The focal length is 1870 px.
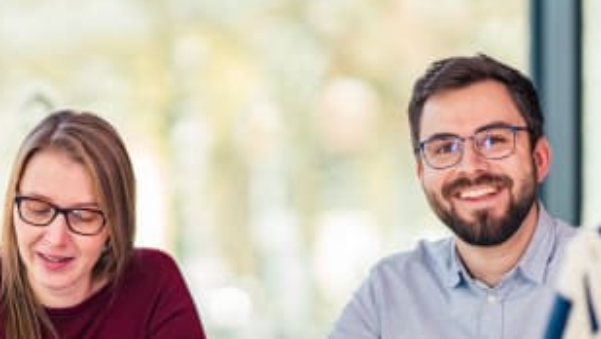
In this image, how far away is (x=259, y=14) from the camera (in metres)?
4.72

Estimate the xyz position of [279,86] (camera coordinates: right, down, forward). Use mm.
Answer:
(-54, -207, 4704)

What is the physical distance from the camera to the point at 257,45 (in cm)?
471

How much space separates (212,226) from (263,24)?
52cm

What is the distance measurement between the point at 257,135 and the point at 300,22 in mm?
303

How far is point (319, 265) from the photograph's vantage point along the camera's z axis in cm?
471

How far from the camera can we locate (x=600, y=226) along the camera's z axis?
7.38 feet

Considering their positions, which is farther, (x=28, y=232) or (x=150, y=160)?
(x=150, y=160)

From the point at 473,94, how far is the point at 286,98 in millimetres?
1524

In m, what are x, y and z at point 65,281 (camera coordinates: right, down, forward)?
(-0.38, 0.18, 3.04)

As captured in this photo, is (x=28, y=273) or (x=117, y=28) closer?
(x=28, y=273)

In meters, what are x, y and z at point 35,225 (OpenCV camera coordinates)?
(-0.43, 0.09, 3.03)

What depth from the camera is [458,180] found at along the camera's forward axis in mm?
3167

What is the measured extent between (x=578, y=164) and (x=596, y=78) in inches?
11.6

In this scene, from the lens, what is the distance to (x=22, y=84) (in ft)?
14.9

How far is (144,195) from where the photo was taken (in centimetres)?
463

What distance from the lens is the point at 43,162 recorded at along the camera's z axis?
10.0ft

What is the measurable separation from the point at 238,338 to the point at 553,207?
837 mm

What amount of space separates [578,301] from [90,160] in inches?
42.7

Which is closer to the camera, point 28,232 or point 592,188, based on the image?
point 28,232

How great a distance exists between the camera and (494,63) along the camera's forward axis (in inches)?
128
